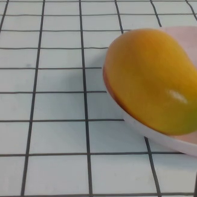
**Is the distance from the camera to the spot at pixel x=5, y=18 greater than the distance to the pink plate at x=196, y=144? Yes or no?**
yes

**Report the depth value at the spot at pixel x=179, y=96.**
The depth of the spot at pixel x=179, y=96 is 25.8 cm.

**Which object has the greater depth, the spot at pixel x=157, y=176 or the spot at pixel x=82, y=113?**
Ranking the spot at pixel x=157, y=176 and the spot at pixel x=82, y=113 by depth, the farther comes out as the spot at pixel x=82, y=113.

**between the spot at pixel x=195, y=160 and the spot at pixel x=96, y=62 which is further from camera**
As for the spot at pixel x=195, y=160 and the spot at pixel x=96, y=62, the farther away is the spot at pixel x=96, y=62.

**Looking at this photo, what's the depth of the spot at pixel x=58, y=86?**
From the lens, the spot at pixel x=58, y=86 is about 35.3 cm away.

